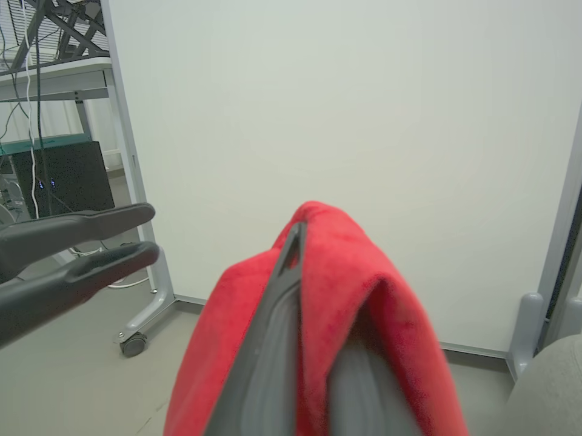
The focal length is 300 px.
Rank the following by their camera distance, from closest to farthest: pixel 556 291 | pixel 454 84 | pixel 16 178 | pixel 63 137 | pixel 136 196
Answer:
pixel 454 84 → pixel 556 291 → pixel 136 196 → pixel 16 178 → pixel 63 137

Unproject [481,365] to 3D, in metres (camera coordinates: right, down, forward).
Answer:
(0.475, 0.370, 0.696)

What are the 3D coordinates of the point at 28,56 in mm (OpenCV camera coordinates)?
(-908, -558, 1039)

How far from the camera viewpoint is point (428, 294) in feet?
2.132

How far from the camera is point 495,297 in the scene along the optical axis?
59.8cm

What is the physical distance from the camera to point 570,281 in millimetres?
535

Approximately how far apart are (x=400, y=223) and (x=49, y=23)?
60.15 inches

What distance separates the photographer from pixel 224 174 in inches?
29.13

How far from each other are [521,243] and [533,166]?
0.502ft

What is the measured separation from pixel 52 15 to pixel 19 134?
2.132 ft

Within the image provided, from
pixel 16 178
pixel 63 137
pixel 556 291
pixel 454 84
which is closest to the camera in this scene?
pixel 454 84

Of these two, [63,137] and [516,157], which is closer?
[516,157]

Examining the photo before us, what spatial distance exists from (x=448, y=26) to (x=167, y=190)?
0.737 metres

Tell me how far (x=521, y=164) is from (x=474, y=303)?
310 millimetres

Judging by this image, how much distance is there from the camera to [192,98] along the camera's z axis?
698 mm

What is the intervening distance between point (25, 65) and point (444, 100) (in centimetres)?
134.4

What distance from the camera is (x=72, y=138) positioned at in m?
1.795

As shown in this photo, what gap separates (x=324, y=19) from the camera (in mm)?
539

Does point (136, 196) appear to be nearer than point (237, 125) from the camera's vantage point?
No

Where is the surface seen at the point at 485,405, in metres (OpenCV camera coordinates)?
(0.422, 0.409, 0.599)

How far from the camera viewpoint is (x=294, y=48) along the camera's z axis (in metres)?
0.577

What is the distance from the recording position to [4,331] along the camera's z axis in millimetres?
104

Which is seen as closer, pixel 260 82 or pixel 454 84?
pixel 454 84
